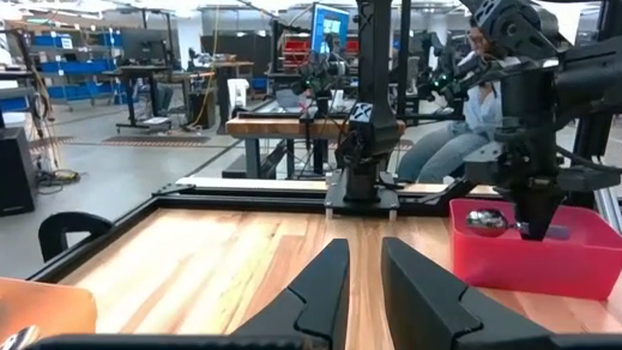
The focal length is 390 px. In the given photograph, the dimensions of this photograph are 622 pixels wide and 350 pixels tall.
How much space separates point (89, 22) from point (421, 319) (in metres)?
5.924

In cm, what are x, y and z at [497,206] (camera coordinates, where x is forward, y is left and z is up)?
(53.3, -26.5, -4.5)

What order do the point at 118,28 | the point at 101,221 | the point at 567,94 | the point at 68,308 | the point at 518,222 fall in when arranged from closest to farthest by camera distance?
the point at 68,308
the point at 567,94
the point at 518,222
the point at 101,221
the point at 118,28

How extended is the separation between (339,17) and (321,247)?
2.174m

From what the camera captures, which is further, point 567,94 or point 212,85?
point 212,85

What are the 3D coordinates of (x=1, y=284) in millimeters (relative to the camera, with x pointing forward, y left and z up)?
(368, 284, -101)

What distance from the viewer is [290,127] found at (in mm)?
1687

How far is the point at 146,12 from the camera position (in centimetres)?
511.3

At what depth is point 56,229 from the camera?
1.869ft

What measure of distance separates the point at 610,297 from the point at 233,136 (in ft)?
4.985

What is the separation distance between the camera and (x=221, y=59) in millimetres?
5166

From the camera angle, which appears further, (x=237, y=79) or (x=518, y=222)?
(x=237, y=79)

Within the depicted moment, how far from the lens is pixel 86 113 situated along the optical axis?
5739 millimetres

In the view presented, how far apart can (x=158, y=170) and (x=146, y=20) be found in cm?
236.2

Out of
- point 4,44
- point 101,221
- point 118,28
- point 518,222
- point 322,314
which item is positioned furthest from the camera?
point 118,28

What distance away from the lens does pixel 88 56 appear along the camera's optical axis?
534.7cm

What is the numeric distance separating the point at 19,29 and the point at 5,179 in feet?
6.714

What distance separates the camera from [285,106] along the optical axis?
2.037 metres

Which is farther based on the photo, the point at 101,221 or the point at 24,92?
the point at 24,92

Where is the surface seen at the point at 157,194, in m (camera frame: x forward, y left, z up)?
(0.720, 0.278, -0.036)

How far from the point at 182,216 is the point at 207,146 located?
4.414 meters

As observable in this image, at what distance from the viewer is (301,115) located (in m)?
1.724

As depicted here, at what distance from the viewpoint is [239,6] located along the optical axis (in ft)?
16.418
